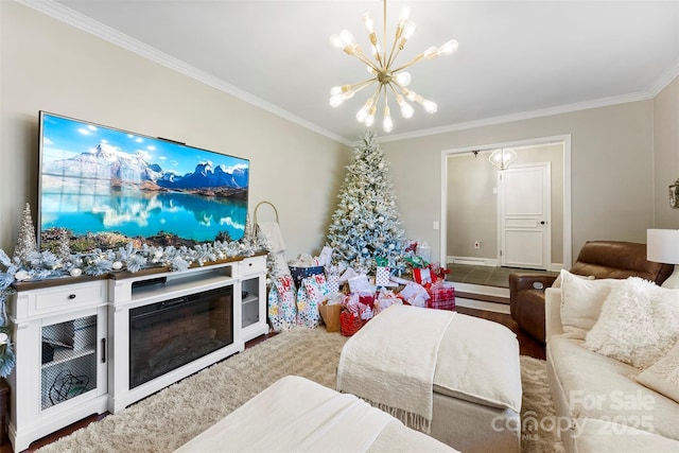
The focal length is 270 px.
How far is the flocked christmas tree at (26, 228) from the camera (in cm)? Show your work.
Endpoints: (29, 204), (17, 261)
Actual size ≈ 34.8 cm
Apparent size = sqrt((29 - 17)^2 + (261 - 204)^2) = 58 px
Distance = focal length * actual size / apparent size = 270 * 34.8 / 58 = 162.0 cm
